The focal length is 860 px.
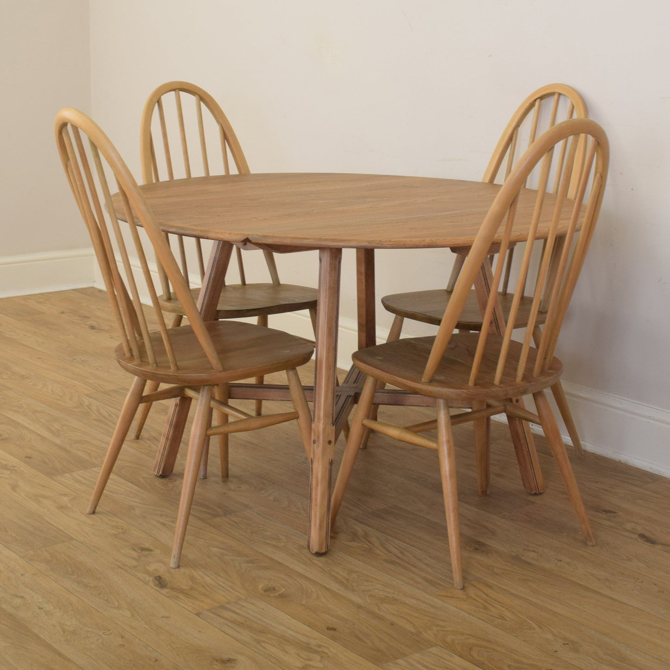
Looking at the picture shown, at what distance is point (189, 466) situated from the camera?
5.96ft

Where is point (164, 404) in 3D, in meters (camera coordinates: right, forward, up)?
(-0.56, 2.80, -0.23)

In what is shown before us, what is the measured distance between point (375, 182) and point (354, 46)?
2.70 feet

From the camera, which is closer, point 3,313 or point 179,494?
point 179,494

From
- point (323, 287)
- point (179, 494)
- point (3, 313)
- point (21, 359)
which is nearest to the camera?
point (323, 287)

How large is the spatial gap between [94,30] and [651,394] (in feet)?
10.4

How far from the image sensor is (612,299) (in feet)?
8.02

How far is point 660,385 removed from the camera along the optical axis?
93.6 inches

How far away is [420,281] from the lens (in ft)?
9.77

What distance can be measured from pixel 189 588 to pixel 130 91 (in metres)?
2.88

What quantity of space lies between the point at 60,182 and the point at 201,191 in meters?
2.29

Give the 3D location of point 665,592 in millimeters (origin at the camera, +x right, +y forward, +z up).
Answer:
(682, 1767, -533)

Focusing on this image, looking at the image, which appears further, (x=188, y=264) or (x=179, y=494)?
(x=188, y=264)

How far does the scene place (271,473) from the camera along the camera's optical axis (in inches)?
90.6

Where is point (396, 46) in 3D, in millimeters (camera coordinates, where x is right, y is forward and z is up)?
(205, 2848, 962)

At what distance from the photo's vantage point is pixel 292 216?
187cm

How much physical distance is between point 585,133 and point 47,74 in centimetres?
314

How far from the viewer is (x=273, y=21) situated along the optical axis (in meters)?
3.26

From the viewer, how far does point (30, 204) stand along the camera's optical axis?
414 centimetres

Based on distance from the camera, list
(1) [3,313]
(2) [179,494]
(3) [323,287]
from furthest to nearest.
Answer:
(1) [3,313] > (2) [179,494] > (3) [323,287]

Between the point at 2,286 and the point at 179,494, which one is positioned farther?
the point at 2,286

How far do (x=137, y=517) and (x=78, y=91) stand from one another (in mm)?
2841

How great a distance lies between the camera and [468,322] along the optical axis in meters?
2.22
